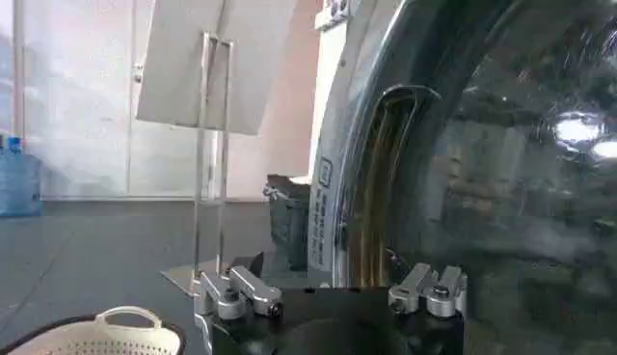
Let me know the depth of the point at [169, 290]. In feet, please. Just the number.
4.2
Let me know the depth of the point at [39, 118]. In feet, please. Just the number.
8.4
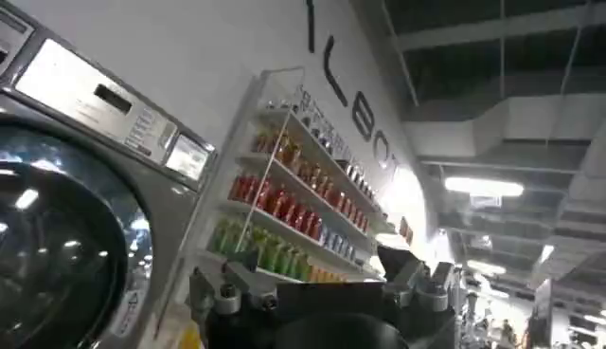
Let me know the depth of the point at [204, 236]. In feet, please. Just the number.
6.6
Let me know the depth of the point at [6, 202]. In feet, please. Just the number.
1.8
